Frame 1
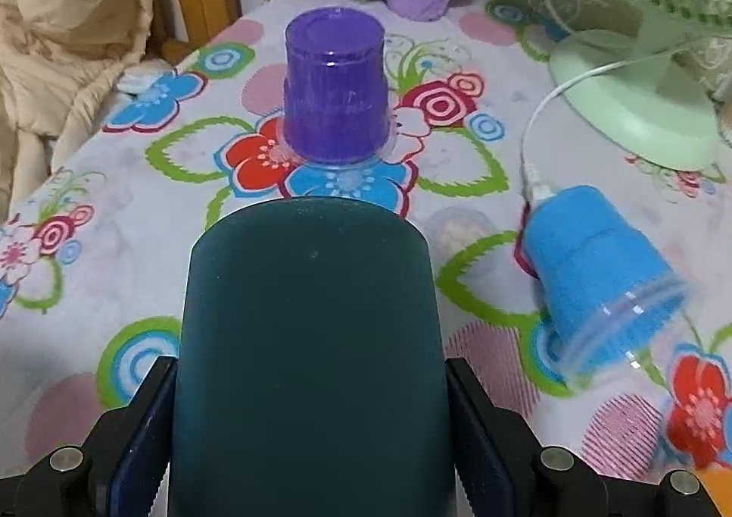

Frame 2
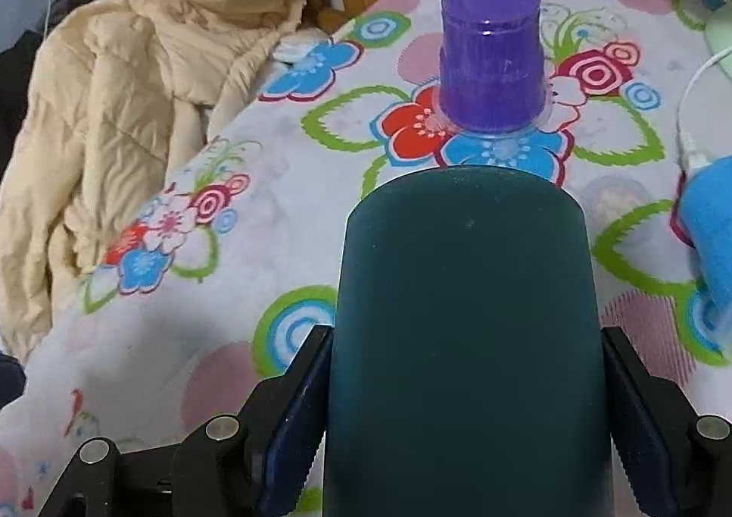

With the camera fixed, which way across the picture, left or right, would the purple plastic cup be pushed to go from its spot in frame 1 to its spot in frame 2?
Right.

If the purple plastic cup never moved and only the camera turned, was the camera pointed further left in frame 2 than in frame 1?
Yes.

